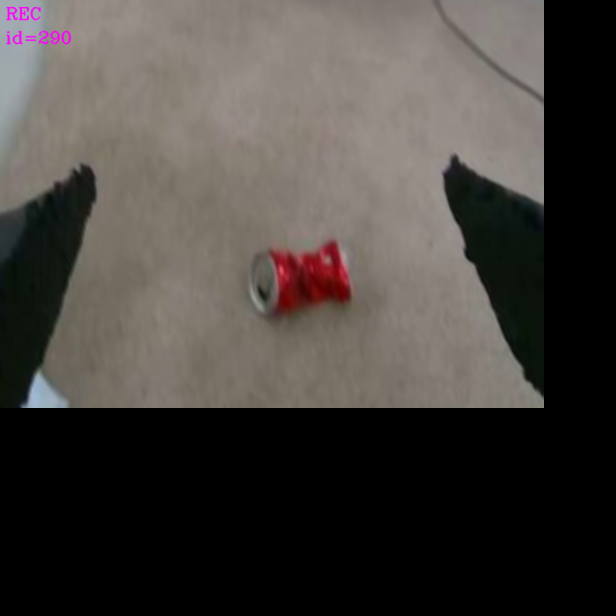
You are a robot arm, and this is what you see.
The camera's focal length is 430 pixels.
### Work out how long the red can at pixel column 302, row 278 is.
116 millimetres

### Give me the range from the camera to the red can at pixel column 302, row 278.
501 millimetres

